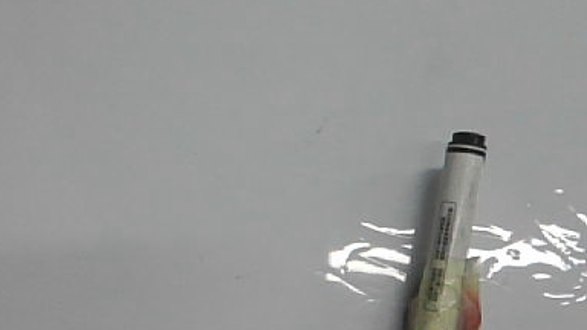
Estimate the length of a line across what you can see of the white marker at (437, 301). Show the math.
Real size ~ 1.6 cm
Edge pixels: (417, 299), (459, 305)
Apparent size = sqrt((459 - 417)**2 + (305 - 299)**2) = 42 px
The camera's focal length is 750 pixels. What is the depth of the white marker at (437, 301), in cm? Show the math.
Distance = focal length * real size / apparent size = 750 * 1.6 / 42 = 28.6 cm
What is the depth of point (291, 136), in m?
0.321
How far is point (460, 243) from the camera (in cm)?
29.6
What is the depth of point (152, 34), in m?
0.328
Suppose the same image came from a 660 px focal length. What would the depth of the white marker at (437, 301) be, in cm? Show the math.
Distance = focal length * real size / apparent size = 660 * 1.6 / 42 = 25.1 cm
